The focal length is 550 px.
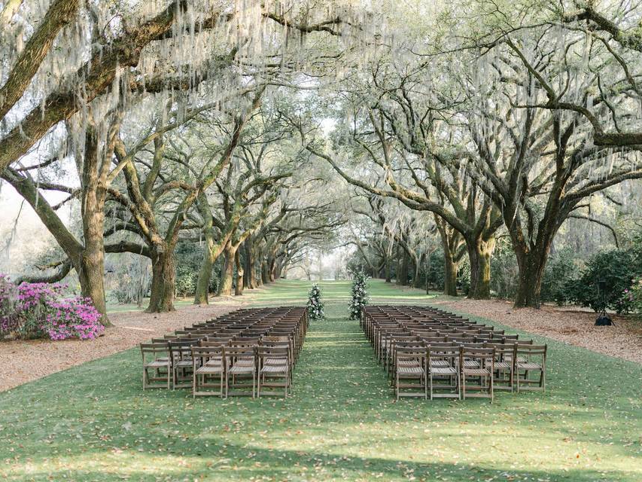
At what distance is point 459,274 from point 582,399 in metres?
28.2

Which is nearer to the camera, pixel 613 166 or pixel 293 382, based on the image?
pixel 293 382

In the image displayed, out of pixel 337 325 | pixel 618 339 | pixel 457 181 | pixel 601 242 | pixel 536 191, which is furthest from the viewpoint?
pixel 601 242

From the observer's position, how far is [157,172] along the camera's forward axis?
63.2ft

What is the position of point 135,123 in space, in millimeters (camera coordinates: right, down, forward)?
(-6029, -3795, 17889)

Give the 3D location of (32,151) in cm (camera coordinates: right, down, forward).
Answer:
(-753, -235, 1442)

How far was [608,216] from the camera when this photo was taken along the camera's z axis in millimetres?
27525

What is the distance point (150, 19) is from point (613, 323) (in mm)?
15168

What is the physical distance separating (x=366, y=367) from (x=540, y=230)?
39.4ft

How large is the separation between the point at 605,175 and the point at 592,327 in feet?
16.6

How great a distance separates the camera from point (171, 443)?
5.42 m

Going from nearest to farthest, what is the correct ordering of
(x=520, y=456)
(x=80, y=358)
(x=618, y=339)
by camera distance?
1. (x=520, y=456)
2. (x=80, y=358)
3. (x=618, y=339)

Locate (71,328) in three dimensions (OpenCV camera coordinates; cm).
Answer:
(-615, 216, 1362)

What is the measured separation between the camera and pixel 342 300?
29.0 m

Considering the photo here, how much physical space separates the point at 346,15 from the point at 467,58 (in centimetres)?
518

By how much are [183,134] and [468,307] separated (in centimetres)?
1382

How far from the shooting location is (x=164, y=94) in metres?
13.9

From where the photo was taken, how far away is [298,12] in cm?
1161

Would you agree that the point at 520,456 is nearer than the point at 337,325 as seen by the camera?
Yes

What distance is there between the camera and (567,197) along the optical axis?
18336mm

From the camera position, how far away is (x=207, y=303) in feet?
81.7

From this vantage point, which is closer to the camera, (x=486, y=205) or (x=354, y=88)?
(x=354, y=88)

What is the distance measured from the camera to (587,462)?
192 inches
